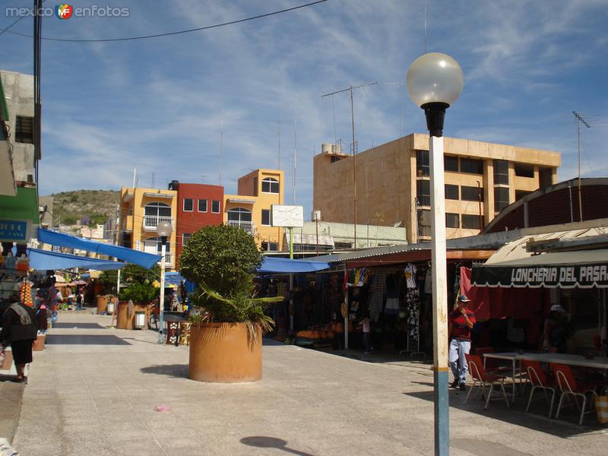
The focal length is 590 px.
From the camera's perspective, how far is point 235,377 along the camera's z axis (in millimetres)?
10930

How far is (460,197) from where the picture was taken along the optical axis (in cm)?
5662

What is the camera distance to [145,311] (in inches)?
974

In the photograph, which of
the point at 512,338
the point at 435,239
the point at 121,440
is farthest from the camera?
the point at 512,338

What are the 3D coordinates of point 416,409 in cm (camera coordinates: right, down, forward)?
(171, 275, 891)

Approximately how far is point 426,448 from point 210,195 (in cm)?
5118

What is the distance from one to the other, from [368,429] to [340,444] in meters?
0.93

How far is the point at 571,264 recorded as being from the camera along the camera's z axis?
8328mm

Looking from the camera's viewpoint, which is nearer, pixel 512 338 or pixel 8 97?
pixel 8 97

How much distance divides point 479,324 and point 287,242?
3325 centimetres

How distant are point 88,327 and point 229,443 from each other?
20931 mm

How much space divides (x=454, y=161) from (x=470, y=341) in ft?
157

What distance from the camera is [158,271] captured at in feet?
97.3

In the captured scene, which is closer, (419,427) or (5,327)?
(419,427)

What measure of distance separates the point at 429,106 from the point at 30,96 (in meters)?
10.3

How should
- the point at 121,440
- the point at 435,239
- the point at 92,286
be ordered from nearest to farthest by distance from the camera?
the point at 435,239
the point at 121,440
the point at 92,286

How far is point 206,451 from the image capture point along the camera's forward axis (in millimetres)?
6328

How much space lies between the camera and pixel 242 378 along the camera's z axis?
11.0m

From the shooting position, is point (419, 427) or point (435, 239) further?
point (419, 427)

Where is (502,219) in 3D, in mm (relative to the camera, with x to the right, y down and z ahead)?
(7000, -308, 20719)

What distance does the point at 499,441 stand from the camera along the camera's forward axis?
7.15 m

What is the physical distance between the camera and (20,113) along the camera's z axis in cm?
1246

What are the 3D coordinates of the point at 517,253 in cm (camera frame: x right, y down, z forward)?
(457, 54, 1257)
